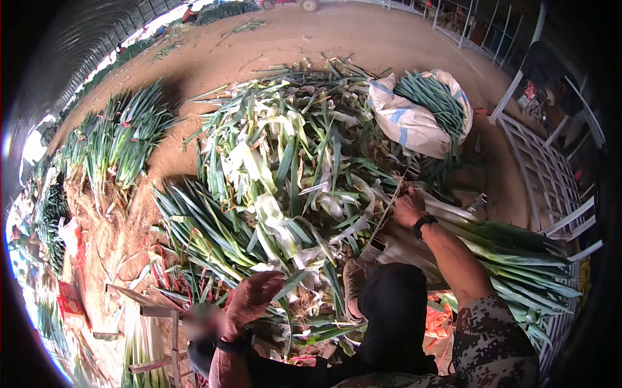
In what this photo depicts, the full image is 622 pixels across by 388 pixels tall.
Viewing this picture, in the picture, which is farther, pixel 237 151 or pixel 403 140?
pixel 403 140

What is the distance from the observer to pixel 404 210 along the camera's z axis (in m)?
0.475

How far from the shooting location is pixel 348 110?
1.085 metres

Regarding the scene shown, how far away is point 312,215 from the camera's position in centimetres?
83.5

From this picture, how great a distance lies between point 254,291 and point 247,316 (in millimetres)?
50

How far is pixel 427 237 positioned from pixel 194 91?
2.078 m

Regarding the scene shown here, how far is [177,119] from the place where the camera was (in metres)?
1.300

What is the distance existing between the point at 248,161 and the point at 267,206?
0.203m

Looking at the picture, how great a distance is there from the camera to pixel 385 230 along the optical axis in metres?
0.542

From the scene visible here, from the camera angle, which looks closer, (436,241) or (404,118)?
(436,241)

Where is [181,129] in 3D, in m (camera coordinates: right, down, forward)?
(-0.981, -0.488, 1.252)

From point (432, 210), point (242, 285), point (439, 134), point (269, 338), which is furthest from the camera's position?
point (439, 134)

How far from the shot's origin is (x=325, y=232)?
2.612ft

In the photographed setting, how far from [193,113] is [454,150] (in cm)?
180.6

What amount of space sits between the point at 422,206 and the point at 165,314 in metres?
0.967

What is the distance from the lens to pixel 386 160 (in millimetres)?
965

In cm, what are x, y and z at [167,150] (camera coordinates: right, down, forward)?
(-101.2, -30.4, 115.1)

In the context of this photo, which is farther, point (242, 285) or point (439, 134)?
point (439, 134)

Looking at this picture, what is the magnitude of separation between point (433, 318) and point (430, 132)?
2.838 ft

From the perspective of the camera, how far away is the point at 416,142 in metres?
0.865

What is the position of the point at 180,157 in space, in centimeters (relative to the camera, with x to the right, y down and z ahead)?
(-85.3, -24.0, 111.3)

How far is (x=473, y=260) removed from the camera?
0.243 m

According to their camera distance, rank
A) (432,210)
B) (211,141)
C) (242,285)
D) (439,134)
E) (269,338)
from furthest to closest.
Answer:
(211,141), (439,134), (269,338), (432,210), (242,285)
